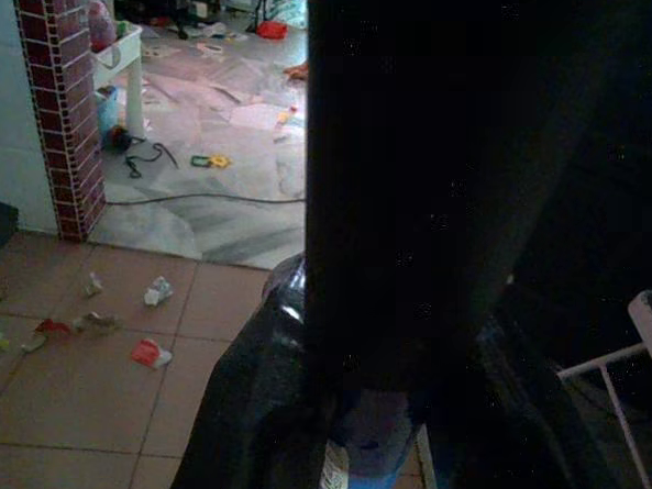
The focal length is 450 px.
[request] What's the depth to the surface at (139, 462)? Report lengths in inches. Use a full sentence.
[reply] Relative to the camera, the surface at (139, 462) sits at a depth of 32 inches.
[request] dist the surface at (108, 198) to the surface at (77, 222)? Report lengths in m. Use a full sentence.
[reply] The direct distance between the surface at (108, 198) and the surface at (77, 222) works out to 0.23 meters.
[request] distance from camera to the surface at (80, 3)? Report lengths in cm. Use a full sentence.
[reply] The camera sees the surface at (80, 3) at a depth of 99 centimeters.
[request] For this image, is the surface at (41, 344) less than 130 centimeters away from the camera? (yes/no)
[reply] Yes
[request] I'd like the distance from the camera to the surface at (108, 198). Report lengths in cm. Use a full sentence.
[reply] Seen from the camera, the surface at (108, 198) lies at a depth of 138 centimeters.
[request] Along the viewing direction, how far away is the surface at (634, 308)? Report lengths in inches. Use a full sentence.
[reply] Looking through the camera, the surface at (634, 308) is about 34 inches away.
